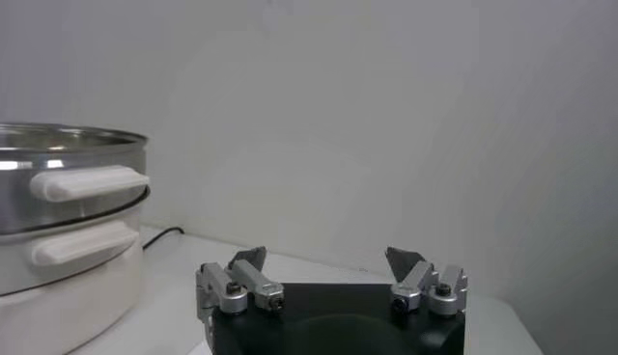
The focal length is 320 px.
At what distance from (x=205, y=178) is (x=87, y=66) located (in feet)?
1.216

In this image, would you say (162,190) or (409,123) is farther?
(162,190)

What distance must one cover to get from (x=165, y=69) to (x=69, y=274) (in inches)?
17.71

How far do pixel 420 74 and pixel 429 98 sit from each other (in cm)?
4.0

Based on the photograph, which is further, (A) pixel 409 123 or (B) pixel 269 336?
(A) pixel 409 123

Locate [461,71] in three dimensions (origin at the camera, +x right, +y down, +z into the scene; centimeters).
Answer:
(22.3, -16.0, 47.1)

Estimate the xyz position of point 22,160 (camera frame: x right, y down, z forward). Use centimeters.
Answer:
(-23.8, -1.5, 25.8)

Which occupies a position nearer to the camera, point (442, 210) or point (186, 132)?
point (442, 210)

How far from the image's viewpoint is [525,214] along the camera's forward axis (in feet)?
1.574

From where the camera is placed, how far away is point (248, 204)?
615 mm

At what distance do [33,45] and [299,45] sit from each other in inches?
25.23

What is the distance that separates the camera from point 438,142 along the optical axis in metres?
0.497

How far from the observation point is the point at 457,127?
486mm

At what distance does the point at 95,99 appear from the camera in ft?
2.259

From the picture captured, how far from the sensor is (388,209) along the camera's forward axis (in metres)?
0.538

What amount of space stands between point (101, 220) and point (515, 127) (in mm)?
547

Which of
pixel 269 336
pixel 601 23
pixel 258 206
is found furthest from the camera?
pixel 258 206

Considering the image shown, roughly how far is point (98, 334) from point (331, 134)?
418 millimetres

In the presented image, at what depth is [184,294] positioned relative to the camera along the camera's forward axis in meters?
0.454

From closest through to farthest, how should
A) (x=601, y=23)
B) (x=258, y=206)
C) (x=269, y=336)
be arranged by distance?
(x=269, y=336) < (x=601, y=23) < (x=258, y=206)

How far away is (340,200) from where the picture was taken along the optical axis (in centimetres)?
56.0

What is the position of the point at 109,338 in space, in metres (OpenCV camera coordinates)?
(-0.231, 0.181, 0.357)

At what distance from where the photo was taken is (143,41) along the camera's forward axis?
2.082 feet
